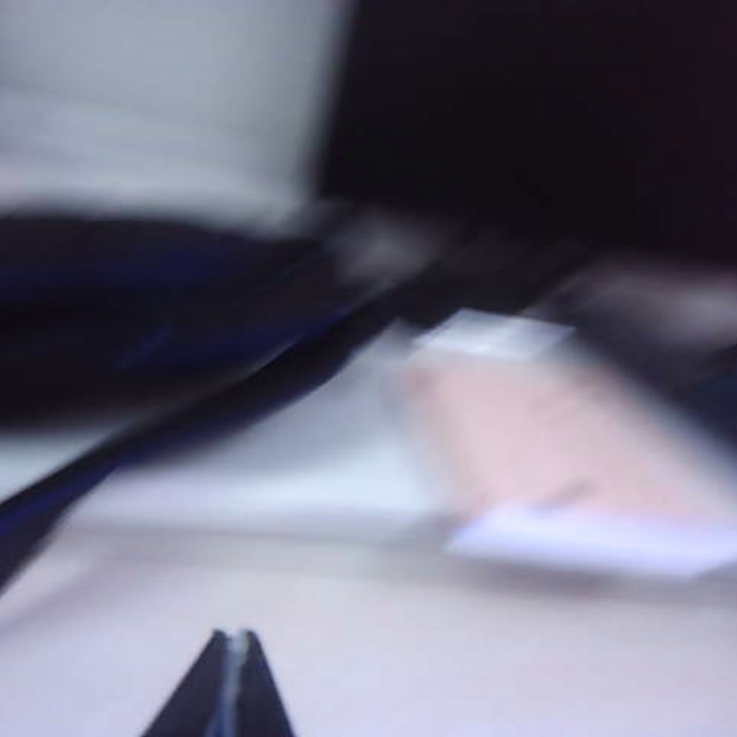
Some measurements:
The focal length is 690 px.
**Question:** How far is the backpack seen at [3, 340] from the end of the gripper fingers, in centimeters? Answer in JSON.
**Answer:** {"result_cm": 29}

